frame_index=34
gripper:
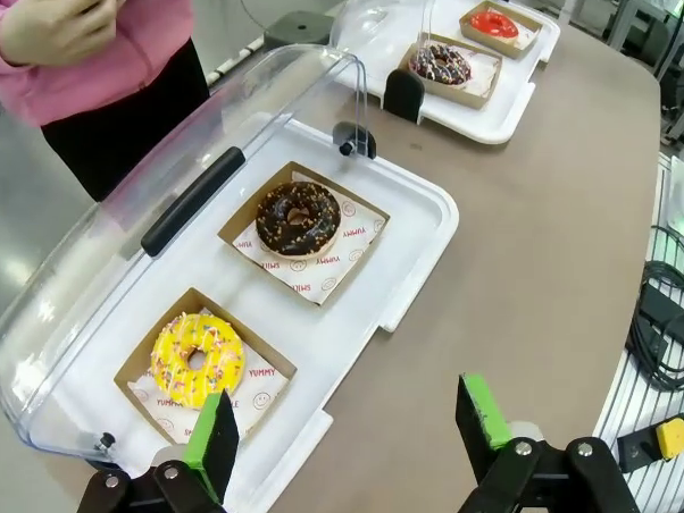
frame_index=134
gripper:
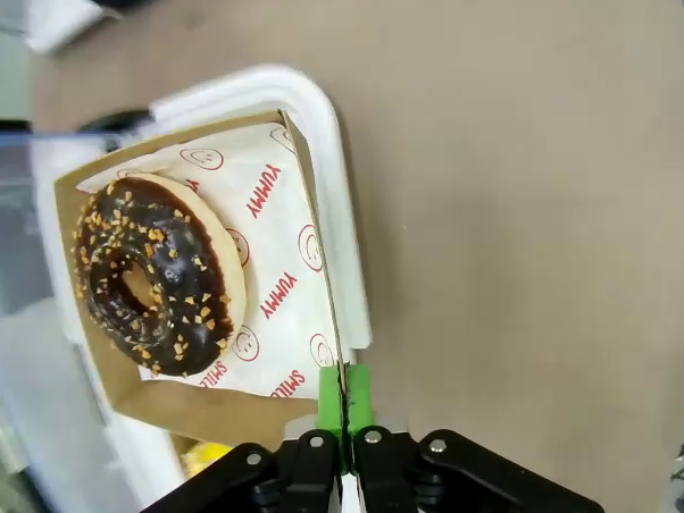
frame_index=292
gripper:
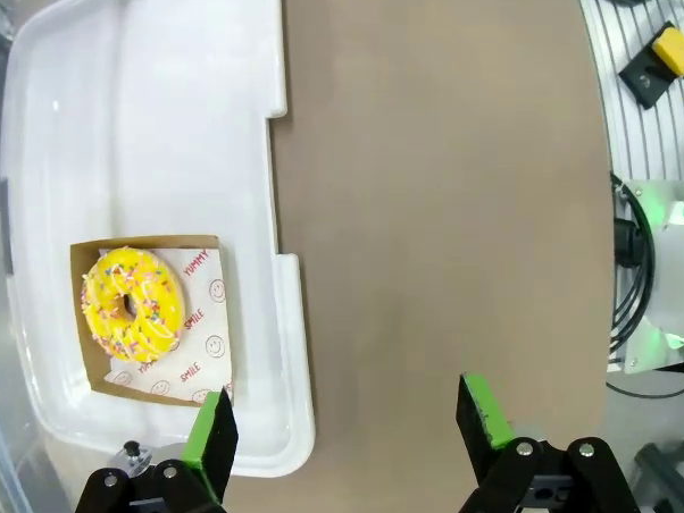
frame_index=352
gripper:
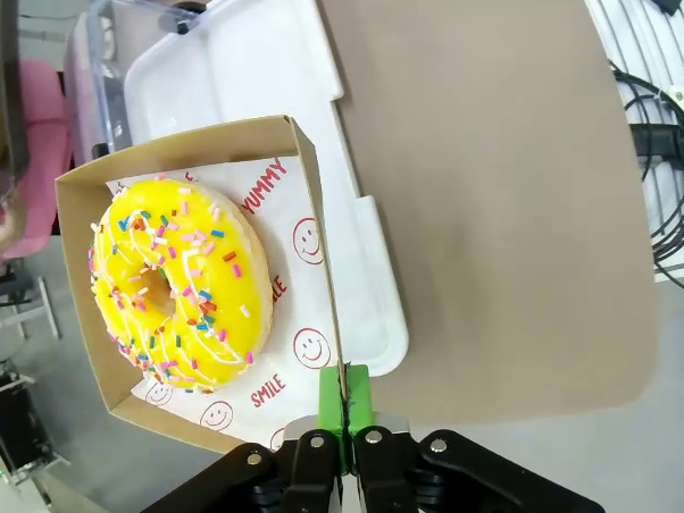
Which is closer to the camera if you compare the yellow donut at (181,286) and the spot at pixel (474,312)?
The yellow donut at (181,286)
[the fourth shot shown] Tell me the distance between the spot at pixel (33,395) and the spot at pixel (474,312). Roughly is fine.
Approximately 465 cm
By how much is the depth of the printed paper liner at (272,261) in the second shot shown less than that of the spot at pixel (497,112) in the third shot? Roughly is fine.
12 cm
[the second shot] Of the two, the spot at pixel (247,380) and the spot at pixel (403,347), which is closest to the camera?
The spot at pixel (247,380)
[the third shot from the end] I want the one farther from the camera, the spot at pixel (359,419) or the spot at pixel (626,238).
The spot at pixel (626,238)
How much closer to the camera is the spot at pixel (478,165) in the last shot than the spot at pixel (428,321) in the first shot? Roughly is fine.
7 cm
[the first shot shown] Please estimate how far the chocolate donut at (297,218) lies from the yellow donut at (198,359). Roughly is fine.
Approximately 18 cm
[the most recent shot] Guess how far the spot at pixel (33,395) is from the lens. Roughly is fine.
Approximately 327 cm
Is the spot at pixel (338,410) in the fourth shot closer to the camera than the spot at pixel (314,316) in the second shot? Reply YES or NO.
YES
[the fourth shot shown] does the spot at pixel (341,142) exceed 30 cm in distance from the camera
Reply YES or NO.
YES
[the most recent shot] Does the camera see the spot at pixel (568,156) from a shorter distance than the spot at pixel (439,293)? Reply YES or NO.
YES
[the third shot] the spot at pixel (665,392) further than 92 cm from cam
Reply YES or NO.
NO
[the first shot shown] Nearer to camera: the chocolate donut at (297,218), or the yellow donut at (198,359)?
The yellow donut
